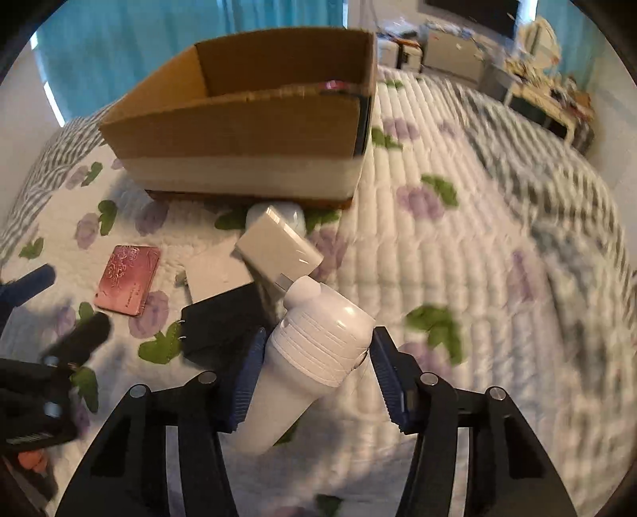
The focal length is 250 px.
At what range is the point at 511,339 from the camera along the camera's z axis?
0.11 meters

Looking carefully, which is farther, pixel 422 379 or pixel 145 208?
pixel 145 208

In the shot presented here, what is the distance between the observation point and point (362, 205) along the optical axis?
0.20 metres

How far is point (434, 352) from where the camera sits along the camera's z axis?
0.13 m

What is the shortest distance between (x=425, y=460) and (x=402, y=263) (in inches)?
5.33

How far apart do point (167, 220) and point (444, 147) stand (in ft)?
1.02

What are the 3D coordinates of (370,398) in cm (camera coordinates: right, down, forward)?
(3.3, 8.1, 13.4)

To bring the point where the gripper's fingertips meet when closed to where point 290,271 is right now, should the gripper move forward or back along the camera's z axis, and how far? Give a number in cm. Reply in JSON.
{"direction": "forward", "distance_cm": 3.8}

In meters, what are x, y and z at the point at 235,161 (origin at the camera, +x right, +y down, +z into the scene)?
(-0.057, -0.073, 0.152)

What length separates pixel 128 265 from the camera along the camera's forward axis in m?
0.19

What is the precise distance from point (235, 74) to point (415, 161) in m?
0.25

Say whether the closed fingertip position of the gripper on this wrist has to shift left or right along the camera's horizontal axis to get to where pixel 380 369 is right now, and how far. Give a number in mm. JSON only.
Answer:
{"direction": "right", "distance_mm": 24}

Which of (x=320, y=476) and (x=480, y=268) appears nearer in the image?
(x=320, y=476)

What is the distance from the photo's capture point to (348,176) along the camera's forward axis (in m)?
0.16

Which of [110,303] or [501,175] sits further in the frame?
[501,175]

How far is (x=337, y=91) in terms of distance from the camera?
10.2 centimetres

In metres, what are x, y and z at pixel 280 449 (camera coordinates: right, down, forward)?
(-0.025, 0.119, 0.126)

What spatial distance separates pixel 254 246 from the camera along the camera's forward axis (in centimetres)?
16.5

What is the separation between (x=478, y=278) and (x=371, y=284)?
7.5 centimetres

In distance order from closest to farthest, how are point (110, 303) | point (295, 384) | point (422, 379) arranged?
point (422, 379), point (295, 384), point (110, 303)

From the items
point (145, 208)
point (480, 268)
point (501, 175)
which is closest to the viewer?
point (480, 268)

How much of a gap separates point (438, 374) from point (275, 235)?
5.45 inches

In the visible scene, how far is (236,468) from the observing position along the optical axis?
0.386 feet

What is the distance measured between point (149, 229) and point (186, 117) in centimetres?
14.4

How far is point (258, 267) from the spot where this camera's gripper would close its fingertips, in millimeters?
68

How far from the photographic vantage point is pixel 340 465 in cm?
11.8

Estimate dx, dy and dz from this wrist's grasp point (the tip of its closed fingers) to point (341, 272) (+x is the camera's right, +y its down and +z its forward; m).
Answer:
(0.016, -0.032, 0.047)
